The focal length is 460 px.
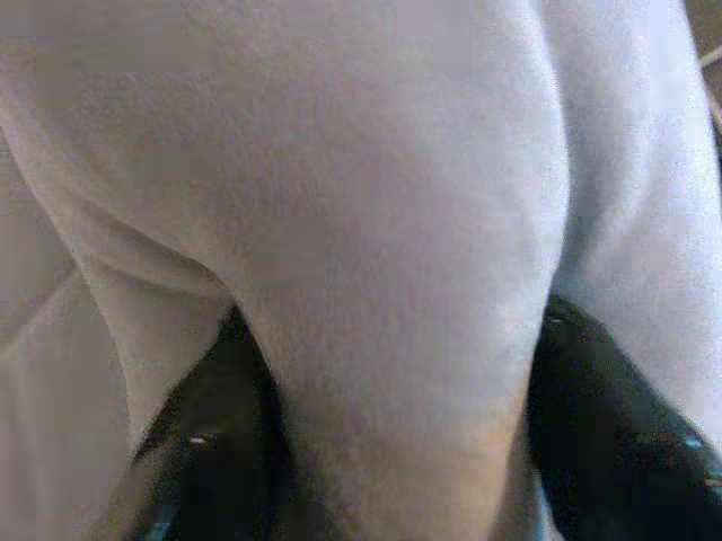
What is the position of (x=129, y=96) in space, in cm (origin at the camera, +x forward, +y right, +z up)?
(6.0, -3.1, 2.3)

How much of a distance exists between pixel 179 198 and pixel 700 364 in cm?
10.0

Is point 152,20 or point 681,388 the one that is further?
point 681,388

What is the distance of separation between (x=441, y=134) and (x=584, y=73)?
33 millimetres

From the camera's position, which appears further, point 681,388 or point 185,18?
point 681,388

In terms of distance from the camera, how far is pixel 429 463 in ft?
0.200

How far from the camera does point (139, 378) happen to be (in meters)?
0.102

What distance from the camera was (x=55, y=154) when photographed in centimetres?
6.8

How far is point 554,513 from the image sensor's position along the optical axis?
0.070m

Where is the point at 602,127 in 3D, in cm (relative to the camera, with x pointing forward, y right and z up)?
(7.7, 4.0, 2.5)

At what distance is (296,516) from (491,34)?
76 mm

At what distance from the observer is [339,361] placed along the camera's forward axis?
0.061 meters

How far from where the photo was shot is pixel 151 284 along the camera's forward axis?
0.091 meters

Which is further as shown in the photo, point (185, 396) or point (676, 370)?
point (676, 370)

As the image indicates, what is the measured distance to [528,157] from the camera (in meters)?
0.064

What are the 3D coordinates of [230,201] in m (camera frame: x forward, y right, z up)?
(0.061, -0.018, 0.010)

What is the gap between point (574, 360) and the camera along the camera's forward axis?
6.6 centimetres

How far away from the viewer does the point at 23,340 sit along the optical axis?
15.0 cm

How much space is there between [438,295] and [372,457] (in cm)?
2.3

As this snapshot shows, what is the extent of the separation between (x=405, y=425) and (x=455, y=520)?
0.049 ft
